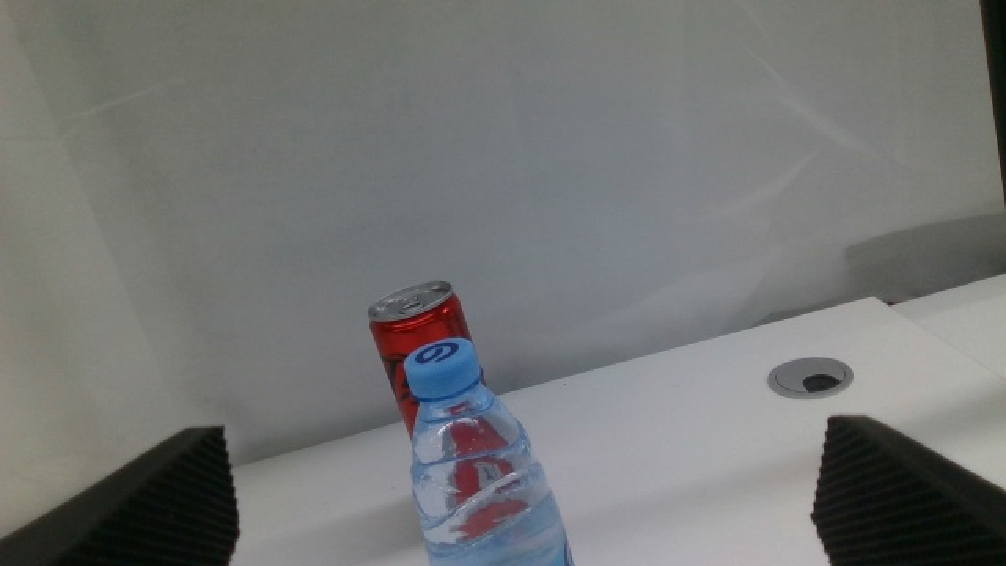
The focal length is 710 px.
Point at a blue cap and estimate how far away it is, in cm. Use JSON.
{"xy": [442, 363], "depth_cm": 29.3}
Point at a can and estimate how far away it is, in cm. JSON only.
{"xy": [417, 315], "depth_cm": 41.5}
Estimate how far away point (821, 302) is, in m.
0.662
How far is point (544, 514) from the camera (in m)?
0.311
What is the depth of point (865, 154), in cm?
62.5
